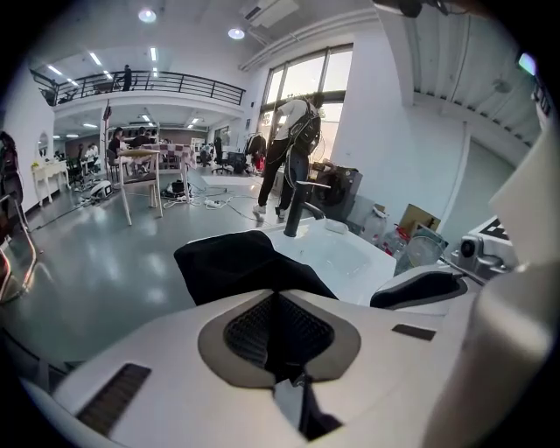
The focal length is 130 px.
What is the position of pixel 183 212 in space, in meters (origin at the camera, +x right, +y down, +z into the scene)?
(-1.095, -0.135, 1.341)

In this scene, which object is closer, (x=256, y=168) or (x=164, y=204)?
(x=164, y=204)

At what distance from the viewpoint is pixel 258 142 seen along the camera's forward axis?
3914 mm

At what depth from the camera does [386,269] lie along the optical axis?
37.1 centimetres

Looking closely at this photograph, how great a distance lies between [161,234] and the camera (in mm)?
944

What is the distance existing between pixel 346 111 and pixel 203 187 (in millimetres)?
3261

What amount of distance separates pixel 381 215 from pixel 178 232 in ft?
7.58

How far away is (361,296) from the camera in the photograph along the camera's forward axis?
270 millimetres

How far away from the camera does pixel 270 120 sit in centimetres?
388.3

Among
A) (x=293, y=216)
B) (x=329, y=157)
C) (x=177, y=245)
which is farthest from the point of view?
(x=329, y=157)

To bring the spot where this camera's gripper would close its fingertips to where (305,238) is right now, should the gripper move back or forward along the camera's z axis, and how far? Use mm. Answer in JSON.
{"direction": "forward", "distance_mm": 349}

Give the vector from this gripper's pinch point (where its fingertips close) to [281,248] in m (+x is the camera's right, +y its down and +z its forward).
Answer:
(0.002, 0.022, 0.277)

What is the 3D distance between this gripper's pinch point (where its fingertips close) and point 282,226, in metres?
0.34

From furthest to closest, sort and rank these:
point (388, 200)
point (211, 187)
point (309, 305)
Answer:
point (211, 187)
point (388, 200)
point (309, 305)

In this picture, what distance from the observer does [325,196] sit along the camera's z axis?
6.535 ft

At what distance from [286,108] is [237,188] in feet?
5.88

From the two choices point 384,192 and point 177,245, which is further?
point 384,192

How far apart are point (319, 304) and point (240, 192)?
2507mm

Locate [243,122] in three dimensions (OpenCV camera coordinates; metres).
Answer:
(-1.426, -4.235, 4.656)

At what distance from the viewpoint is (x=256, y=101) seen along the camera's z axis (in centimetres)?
396.4

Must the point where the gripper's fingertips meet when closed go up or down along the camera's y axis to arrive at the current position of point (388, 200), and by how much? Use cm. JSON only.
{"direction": "up", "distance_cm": 45.4}

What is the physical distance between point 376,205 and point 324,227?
7.258 ft

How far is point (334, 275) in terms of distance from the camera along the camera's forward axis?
0.35 metres

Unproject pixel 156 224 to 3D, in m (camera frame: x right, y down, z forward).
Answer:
(-1.195, 0.006, 1.028)

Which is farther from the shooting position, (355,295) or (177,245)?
(177,245)

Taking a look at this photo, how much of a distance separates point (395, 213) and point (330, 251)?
7.616 feet

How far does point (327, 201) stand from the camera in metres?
1.98
